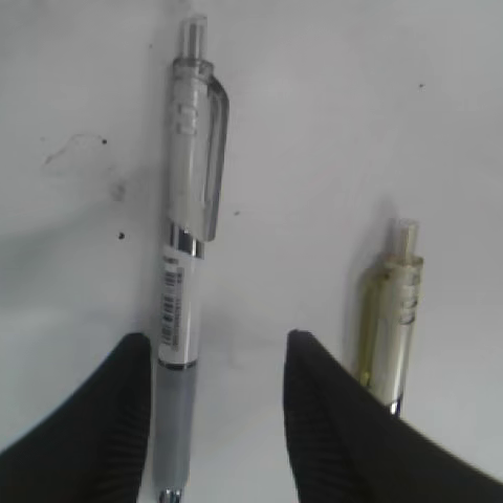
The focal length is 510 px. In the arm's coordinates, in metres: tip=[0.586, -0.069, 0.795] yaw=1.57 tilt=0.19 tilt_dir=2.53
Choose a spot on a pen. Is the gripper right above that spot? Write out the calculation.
Pen: pixel (199, 107)
Going straight down, the gripper lands at: (204, 320)
Error right in the picture ~ -0.002 m
Error up in the picture ~ 0.060 m
Picture right, in the arm's axes = (cos(yaw), sin(yaw)) = (cos(1.57), sin(1.57)) = (0.001, 1.000)
Picture up, in the arm's axes = (-sin(yaw), cos(yaw)) = (-1.000, 0.001)
Move = error right * picture right + error up * picture up = -0.002 * (0.001, 1.000) + 0.060 * (-1.000, 0.001) = (-0.060, -0.002) m
Goal = tip + move = (0.586, -0.069) + (-0.060, -0.002) = (0.526, -0.071) m
Length of the move = sqrt((-0.060)**2 + (-0.002)**2) = 0.060 m
Lined up (within 0.02 m)? 0.060 >= 0.02, so no
